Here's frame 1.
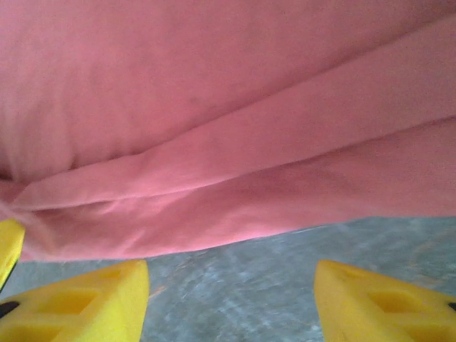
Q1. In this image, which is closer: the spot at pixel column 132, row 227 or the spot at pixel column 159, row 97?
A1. the spot at pixel column 159, row 97

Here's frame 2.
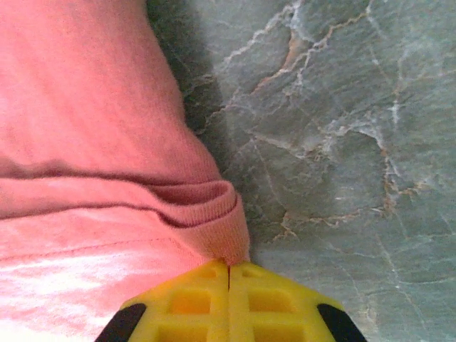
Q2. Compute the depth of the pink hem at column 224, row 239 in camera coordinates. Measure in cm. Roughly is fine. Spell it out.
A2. eight centimetres

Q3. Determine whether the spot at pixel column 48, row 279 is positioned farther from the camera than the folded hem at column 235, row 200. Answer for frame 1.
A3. yes

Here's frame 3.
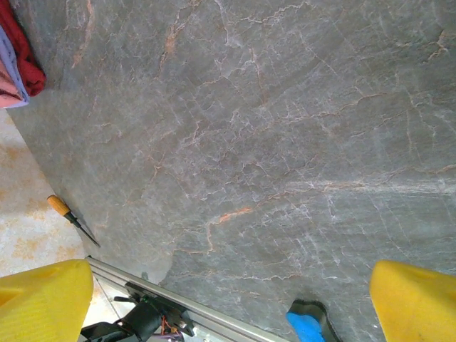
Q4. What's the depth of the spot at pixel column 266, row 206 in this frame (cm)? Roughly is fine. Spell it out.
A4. twenty-six centimetres

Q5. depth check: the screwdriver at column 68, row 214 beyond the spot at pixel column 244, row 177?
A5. yes

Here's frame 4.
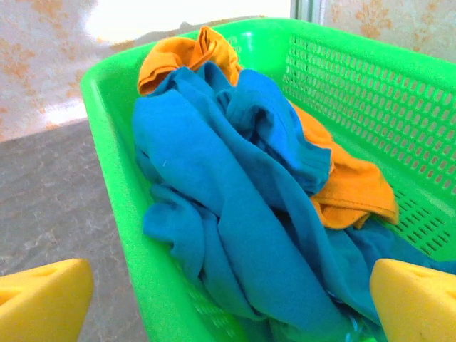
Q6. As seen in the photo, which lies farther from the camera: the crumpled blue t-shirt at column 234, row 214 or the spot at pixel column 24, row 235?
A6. the spot at pixel column 24, row 235

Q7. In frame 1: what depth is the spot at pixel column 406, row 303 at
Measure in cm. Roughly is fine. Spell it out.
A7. seven centimetres

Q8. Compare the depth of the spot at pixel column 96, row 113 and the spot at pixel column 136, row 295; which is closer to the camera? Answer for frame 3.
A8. the spot at pixel column 96, row 113

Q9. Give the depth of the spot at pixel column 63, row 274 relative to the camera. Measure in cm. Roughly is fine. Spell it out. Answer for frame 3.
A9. eight centimetres

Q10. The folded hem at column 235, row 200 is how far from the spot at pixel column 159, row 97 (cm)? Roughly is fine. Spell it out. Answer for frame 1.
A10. seven centimetres

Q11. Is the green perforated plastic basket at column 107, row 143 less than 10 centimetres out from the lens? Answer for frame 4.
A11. no

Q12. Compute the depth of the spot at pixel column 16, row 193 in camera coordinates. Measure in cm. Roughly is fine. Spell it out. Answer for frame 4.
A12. thirty-one centimetres

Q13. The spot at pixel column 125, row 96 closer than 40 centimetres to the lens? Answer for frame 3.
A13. yes

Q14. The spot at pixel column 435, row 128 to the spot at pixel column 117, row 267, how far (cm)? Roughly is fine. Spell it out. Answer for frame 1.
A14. thirteen centimetres

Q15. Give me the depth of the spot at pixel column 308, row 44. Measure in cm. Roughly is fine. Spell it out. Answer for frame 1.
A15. twelve centimetres

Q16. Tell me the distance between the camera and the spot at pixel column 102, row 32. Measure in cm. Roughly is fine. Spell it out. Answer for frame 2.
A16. six centimetres

